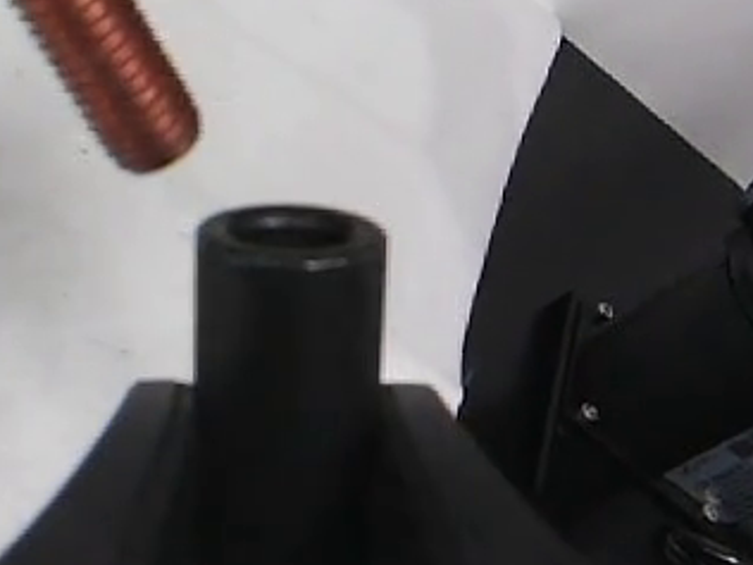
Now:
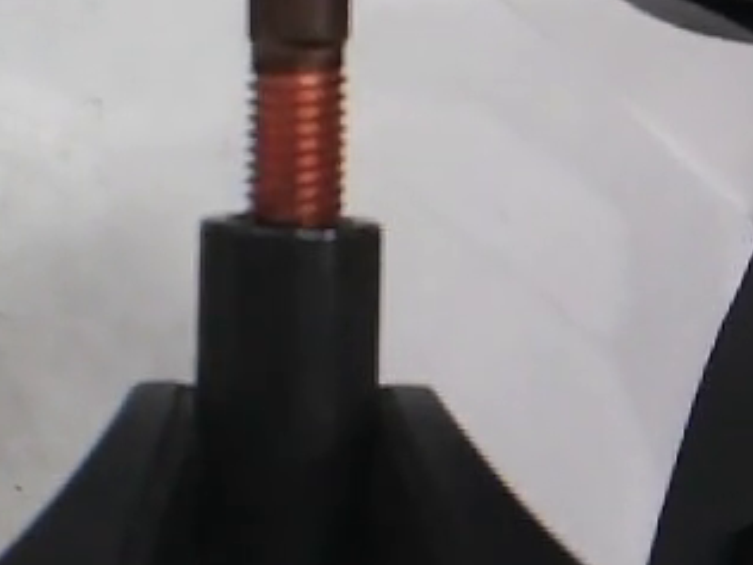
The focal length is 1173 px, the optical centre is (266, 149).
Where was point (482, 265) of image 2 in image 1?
[297, 74]
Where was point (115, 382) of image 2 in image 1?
out of view
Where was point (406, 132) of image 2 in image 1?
out of view
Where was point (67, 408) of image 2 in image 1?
out of view
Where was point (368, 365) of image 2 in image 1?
on the gripper
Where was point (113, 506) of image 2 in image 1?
on the gripper
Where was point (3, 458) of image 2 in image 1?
out of view
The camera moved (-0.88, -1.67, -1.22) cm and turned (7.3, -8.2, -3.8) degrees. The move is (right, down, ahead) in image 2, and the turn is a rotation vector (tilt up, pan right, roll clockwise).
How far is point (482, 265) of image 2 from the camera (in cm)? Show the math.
Same point in image 1: (297, 74)
Lens distortion: small
Without the rotation = (297, 74) rotated by (-7.3, 8.2, 3.8) degrees = (467, 232)
Disparity in y = 232 − 265 = -33 px
Pixels from centre = 232 − 149 = 83 px
Depth = (focal length × move down − pixels from centre × move ahead) ÷ disparity = (1173 × (-1.67) − 83 × (-1.22)) ÷ (-33) = (-1958.91 − (-101.26)) ÷ (-33) = -1857.65 ÷ (-33) = 56.3 cm
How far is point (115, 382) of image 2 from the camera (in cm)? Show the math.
Same point in image 1: out of view, so can't triangulate
Estimated depth ≈ 41.2 cm
